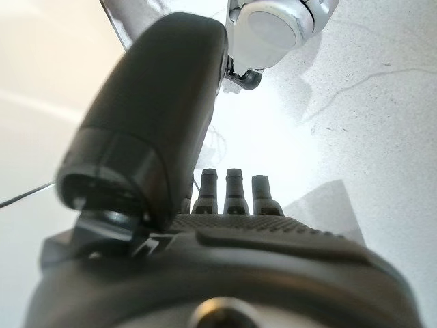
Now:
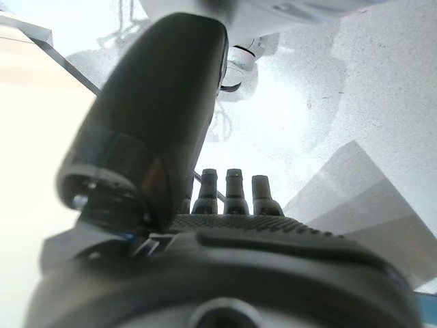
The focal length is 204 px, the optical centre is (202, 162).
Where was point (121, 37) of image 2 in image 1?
[163, 1]
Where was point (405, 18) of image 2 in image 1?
[420, 84]
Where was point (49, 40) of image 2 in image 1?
out of view
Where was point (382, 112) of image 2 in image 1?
[374, 162]
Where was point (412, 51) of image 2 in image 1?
[417, 116]
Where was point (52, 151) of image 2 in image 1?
[53, 40]
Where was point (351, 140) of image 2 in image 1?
[339, 179]
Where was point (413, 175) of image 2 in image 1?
[383, 235]
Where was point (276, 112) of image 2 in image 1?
[281, 126]
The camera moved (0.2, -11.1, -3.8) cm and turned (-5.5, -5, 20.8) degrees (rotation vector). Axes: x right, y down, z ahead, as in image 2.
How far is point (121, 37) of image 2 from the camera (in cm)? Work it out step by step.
Match in image 1: (163, 1)
Lens distortion: small
Corrected for the turn = (163, 1) rotated by (5.5, 5, -20.8) degrees = (118, -5)
Shift in y = -5 - 37 = -42 px
Pixels from centre = -5 - 162 = -167 px
Depth = (focal length * move down - pixels from centre * move ahead) / shift = (204 * (-11.1) - (-167) * (-3.8)) / (-42) = (-2264.4 - 634.6) / (-42) = -2899 / (-42) = 69.0 cm
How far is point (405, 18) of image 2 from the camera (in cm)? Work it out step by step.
Match in image 1: (420, 84)
Lens distortion: too large to triangulate
Depth ~ 54.7 cm
